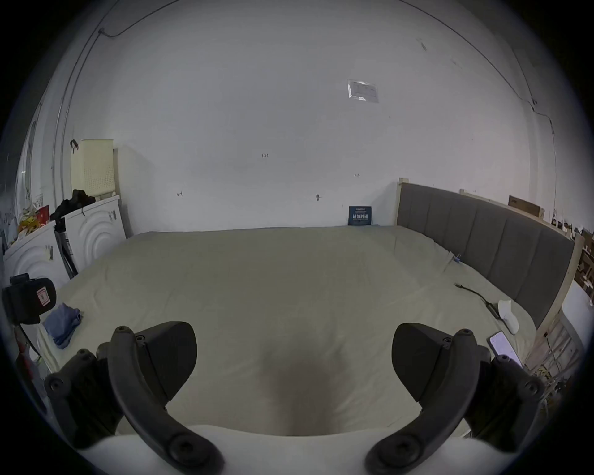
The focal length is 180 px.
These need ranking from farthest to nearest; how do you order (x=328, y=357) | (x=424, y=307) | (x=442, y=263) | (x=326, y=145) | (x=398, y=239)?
(x=326, y=145), (x=398, y=239), (x=442, y=263), (x=424, y=307), (x=328, y=357)

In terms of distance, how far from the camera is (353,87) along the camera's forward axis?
86.9 centimetres

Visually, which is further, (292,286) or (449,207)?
(449,207)

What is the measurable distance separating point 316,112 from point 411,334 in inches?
47.84

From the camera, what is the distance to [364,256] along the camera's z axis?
691 mm

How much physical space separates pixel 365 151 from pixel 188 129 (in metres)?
1.220

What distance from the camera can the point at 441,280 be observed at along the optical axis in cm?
47.1

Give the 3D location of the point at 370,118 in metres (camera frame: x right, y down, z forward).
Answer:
(0.501, -0.816, 0.955)

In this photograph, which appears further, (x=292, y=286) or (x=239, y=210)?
(x=239, y=210)

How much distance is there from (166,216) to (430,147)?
7.026 feet

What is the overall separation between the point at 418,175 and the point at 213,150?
1496 millimetres

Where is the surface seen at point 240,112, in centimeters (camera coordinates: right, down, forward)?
(-36.4, -80.0, 90.1)

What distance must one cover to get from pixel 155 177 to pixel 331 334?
1.466 m

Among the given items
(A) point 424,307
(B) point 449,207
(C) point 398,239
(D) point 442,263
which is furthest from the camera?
(C) point 398,239

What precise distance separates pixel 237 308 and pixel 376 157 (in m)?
1.202

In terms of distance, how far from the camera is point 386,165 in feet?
3.526

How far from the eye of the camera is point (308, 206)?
1.148 m

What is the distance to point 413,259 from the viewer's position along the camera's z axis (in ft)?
2.027

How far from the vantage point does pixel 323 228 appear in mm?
1093

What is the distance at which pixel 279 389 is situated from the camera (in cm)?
23.8

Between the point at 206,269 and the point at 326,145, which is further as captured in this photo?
the point at 326,145

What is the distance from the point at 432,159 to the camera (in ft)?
3.465

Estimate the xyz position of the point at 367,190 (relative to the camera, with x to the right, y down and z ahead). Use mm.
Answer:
(488, -331, 1134)
